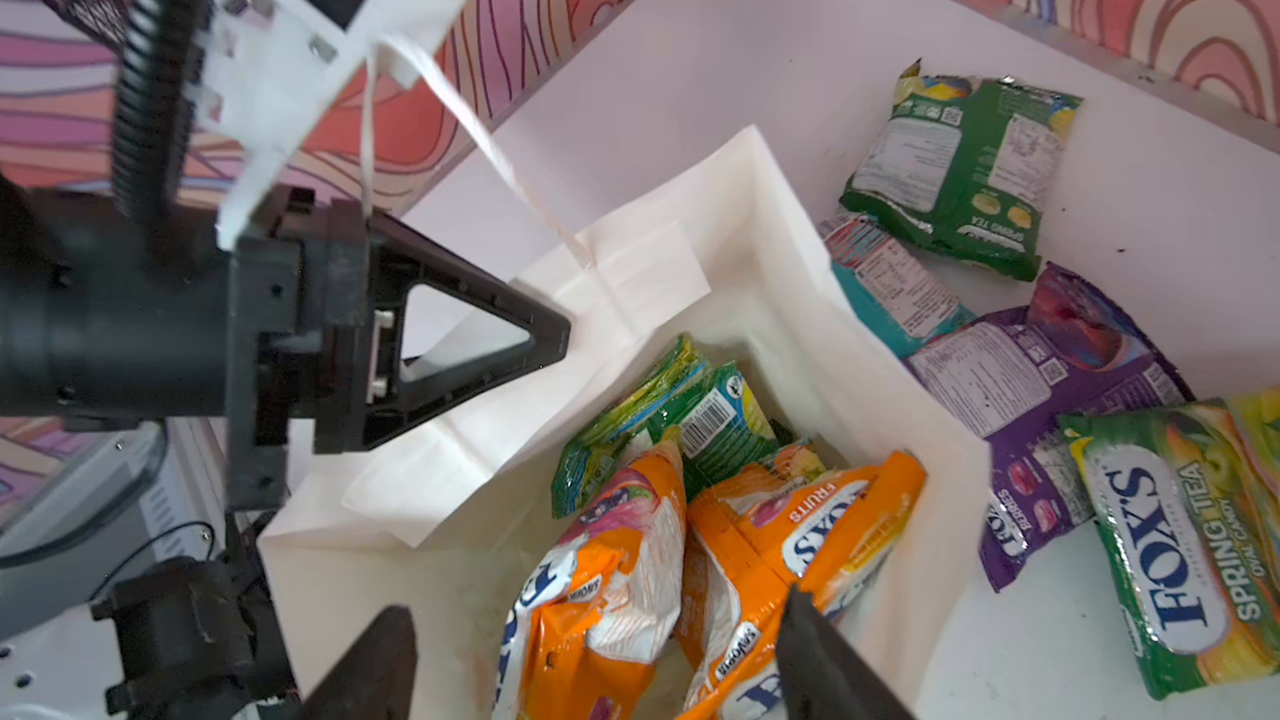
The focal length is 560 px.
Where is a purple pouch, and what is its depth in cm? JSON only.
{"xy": [1045, 360], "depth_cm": 33.1}
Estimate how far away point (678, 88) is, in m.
0.541
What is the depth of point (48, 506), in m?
0.562
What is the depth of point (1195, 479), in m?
0.299
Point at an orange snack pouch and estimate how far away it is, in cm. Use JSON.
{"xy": [594, 614], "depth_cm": 19.8}
